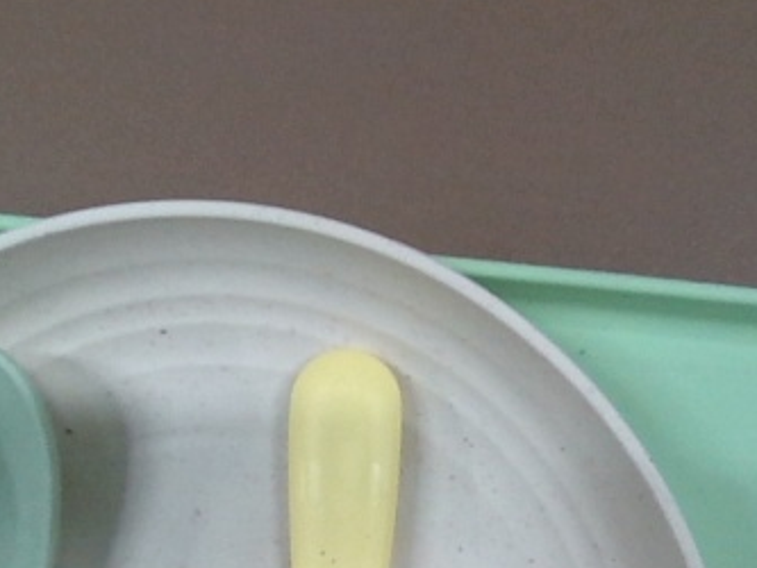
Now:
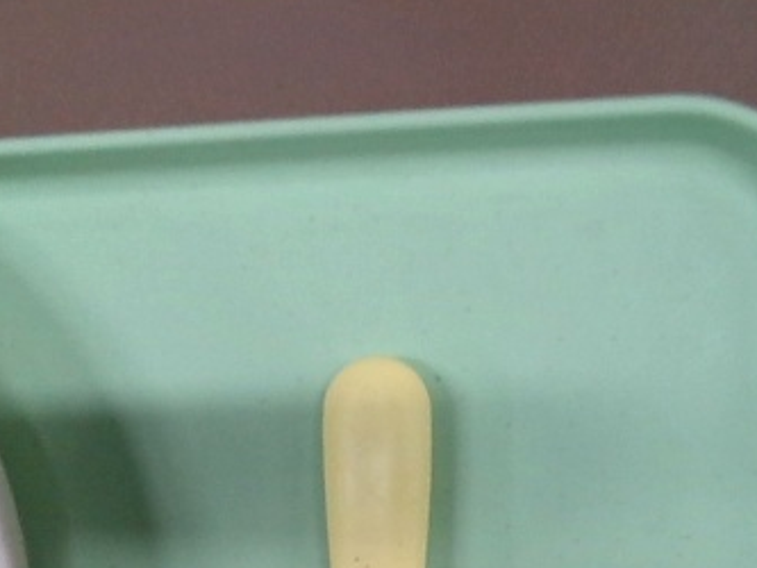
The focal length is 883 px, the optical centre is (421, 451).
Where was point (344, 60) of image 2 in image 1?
out of view
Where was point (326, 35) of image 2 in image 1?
out of view
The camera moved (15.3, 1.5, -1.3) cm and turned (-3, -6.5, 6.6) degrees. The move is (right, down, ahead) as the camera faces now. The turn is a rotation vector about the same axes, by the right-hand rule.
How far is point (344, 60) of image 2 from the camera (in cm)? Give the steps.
Match in image 1: out of view, so can't triangulate
Estimated depth ≈ 17.6 cm
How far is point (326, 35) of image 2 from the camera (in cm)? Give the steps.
Match in image 1: out of view, so can't triangulate
Estimated depth ≈ 17.7 cm
